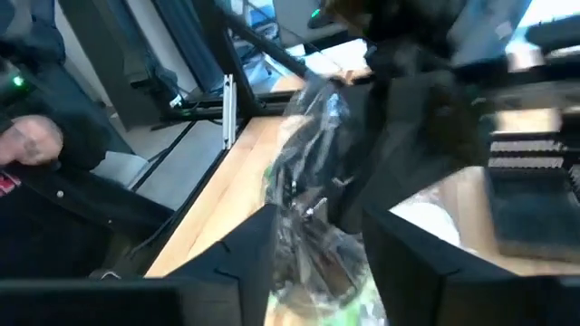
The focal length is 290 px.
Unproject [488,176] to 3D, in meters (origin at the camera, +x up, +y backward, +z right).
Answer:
(-0.017, -0.368, 0.242)

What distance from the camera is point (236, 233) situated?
7.8 centimetres

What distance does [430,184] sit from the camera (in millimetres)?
147

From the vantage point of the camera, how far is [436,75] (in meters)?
0.12

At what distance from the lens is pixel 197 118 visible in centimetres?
73.7

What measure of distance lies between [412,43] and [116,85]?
294.8 centimetres

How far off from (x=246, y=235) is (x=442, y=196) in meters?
0.37

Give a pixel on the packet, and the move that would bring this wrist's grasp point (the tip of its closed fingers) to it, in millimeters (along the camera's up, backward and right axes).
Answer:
(314, 180), offset (10, -38, -2)

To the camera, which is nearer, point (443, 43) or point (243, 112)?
point (443, 43)

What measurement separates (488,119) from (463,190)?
10.96 inches

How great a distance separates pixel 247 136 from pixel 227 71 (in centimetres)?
13.7

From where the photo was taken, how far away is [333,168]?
5.93 inches

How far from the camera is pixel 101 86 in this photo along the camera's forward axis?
2.61 metres

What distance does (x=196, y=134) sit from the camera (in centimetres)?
240.2

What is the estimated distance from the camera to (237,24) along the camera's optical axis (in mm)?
519

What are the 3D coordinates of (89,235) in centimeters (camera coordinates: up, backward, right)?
(-17.0, -67.6, -48.1)

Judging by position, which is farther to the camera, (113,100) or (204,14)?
(113,100)

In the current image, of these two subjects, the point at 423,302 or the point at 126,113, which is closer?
the point at 423,302
